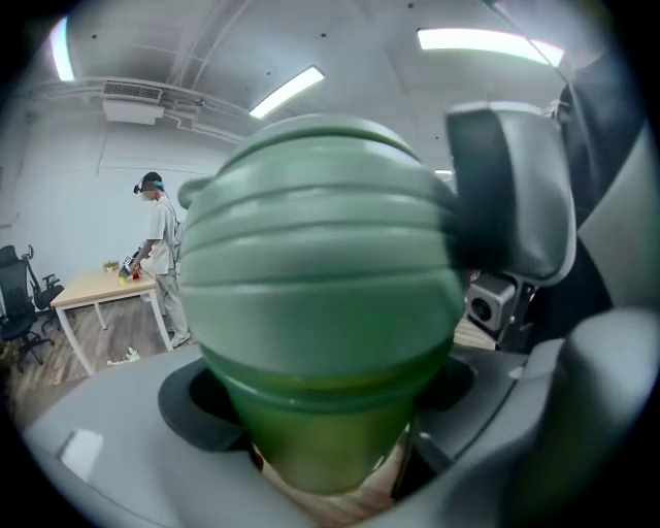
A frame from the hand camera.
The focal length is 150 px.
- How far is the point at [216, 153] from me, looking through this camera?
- 227.2 cm
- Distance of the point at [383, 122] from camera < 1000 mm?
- no
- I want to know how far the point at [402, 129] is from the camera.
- 263.1 cm
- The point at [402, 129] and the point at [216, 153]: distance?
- 395.1 cm
